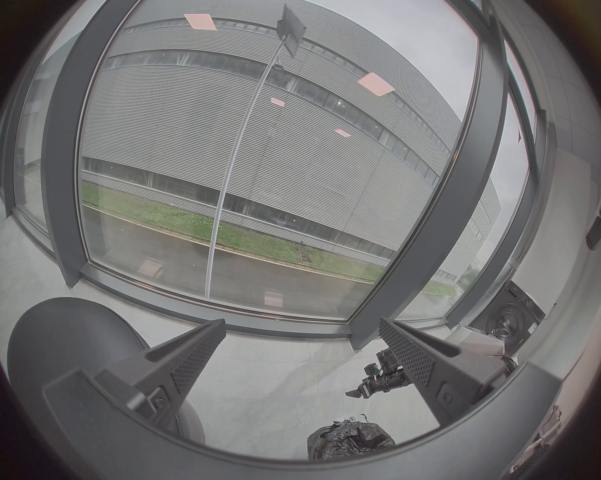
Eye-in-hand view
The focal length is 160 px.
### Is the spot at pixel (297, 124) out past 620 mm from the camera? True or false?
False

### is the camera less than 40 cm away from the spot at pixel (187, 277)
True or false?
False

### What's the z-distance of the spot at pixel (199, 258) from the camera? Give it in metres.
Around 0.520 m

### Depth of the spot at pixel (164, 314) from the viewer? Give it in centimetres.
Around 49.9 cm

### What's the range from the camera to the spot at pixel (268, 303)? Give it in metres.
Around 0.677 m

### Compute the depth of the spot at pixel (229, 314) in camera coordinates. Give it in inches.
Around 24.6 in

